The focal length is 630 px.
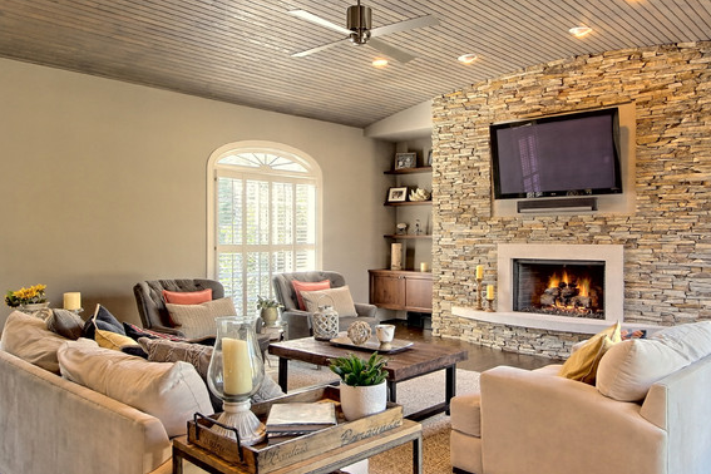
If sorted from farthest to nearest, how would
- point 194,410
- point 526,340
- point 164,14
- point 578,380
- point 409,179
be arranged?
point 409,179, point 526,340, point 164,14, point 578,380, point 194,410

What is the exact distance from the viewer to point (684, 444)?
268 centimetres

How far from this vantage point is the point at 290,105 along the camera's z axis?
7.17 m

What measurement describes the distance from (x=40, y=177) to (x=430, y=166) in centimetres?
465

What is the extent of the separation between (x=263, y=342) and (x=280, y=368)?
13.0 inches

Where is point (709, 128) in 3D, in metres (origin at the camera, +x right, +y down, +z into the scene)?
(3.09, -0.95, 5.36)

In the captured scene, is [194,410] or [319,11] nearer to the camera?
[194,410]

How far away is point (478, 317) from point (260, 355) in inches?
191

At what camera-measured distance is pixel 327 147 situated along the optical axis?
7.93 meters

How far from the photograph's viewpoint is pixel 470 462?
10.5 feet

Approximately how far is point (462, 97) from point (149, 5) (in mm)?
3742

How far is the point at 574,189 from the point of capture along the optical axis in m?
6.07

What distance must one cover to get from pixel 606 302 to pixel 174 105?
4660 millimetres

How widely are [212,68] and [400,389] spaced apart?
3.35 metres

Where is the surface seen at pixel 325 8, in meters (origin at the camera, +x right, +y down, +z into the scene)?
(-0.21, -1.68, 4.57)

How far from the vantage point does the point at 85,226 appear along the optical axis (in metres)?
5.71

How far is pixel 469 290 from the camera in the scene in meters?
7.05

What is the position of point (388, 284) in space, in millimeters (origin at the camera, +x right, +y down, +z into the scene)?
(444, 614, 8377)

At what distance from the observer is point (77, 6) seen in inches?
174

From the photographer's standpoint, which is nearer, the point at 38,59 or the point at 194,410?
the point at 194,410

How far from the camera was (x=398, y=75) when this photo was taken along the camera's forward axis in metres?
6.48

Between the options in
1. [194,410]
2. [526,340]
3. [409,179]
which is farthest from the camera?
[409,179]

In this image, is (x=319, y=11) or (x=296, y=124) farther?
(x=296, y=124)
